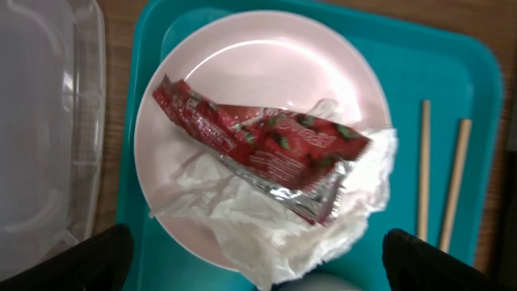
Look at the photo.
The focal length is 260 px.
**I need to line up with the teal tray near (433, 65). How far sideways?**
6 inches to the right

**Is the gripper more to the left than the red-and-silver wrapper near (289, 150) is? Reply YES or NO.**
YES

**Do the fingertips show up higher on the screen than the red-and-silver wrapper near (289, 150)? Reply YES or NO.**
NO

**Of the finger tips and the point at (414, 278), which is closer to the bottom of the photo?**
the point at (414, 278)

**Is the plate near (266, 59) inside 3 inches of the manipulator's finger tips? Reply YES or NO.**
NO

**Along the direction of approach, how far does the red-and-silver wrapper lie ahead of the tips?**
~2 inches

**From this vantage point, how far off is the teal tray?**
~9 inches

